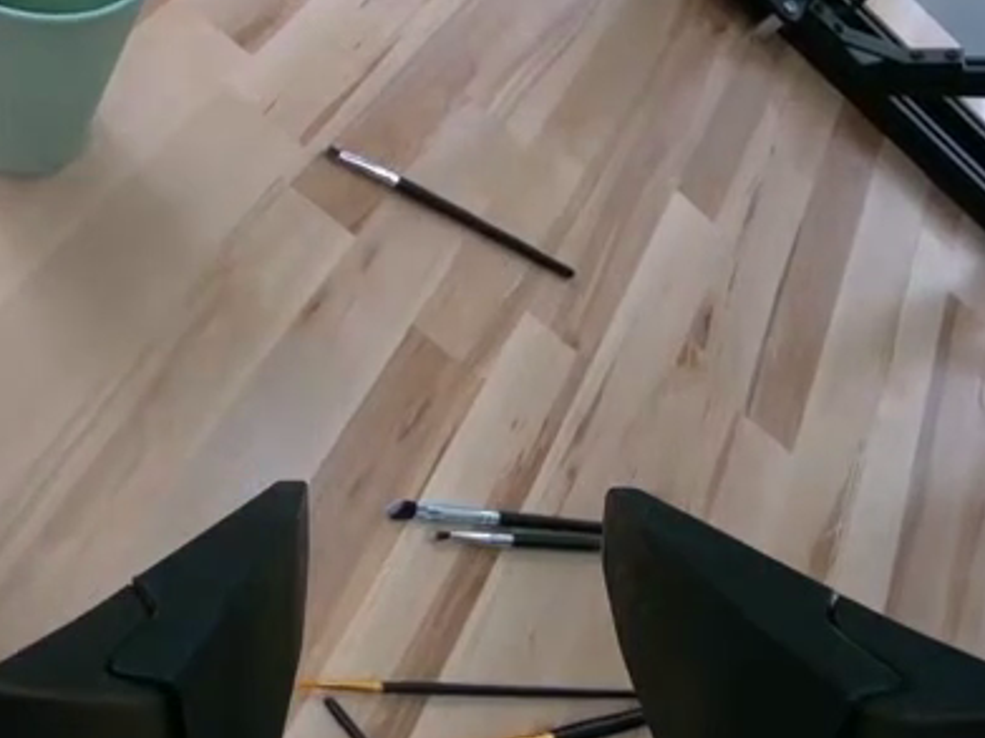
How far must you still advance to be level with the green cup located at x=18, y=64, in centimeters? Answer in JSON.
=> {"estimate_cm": 17.5}
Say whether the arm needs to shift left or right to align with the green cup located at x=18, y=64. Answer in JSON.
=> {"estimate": "left"}
